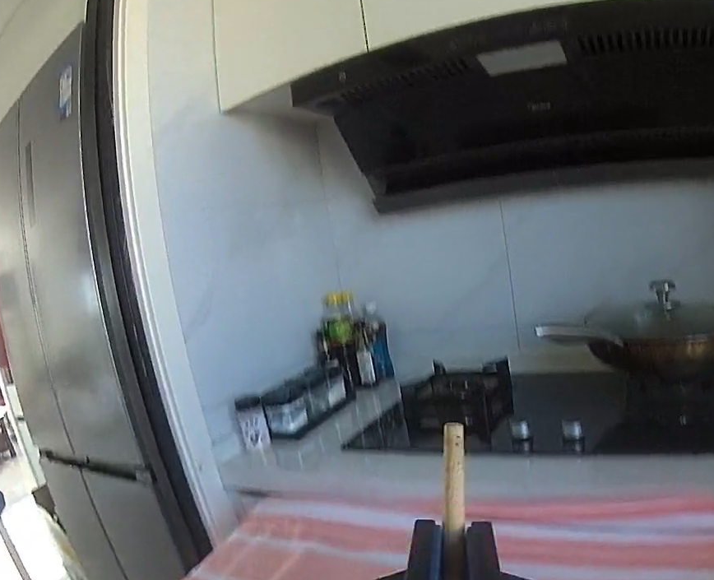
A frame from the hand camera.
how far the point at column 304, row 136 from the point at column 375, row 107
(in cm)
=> 33.7cm.
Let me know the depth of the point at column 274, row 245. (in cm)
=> 119.5cm.
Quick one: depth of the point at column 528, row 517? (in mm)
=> 588mm.
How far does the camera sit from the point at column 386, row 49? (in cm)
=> 86.0cm.
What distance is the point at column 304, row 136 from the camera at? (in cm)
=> 133.2cm.
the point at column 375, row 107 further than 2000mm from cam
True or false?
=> False.
